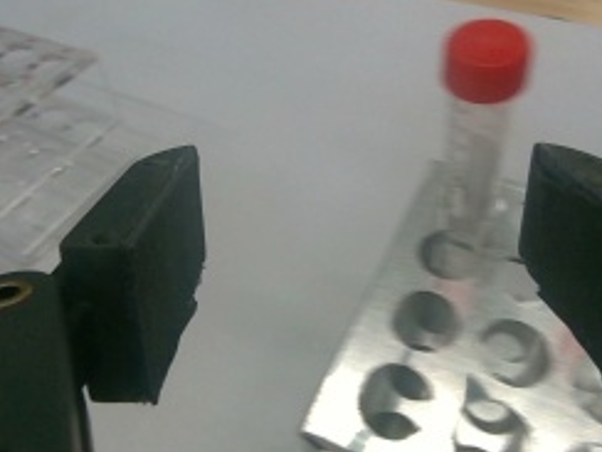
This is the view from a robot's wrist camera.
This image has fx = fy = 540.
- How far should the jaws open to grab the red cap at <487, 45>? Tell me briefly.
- Close to 0.7 in.
